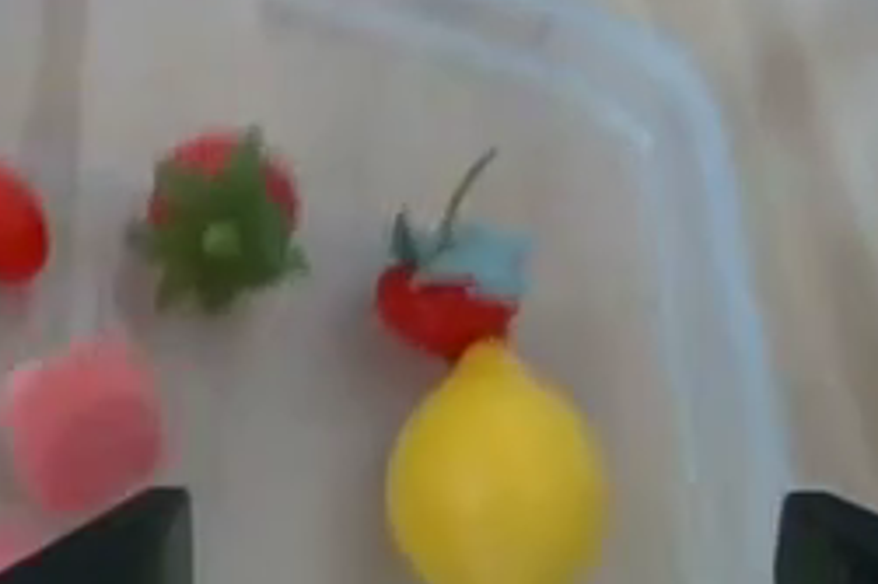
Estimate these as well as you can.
Q1. Which edge should a side-to-side scan start from, left or right, if the lemon @ x=498, y=491 is meant to come ahead of the strawberry @ x=211, y=239?
A1. right

Q2. Which edge should a side-to-side scan start from, left or right, if the lemon @ x=498, y=491 is meant to come ahead of the strawberry @ x=211, y=239?
A2. right

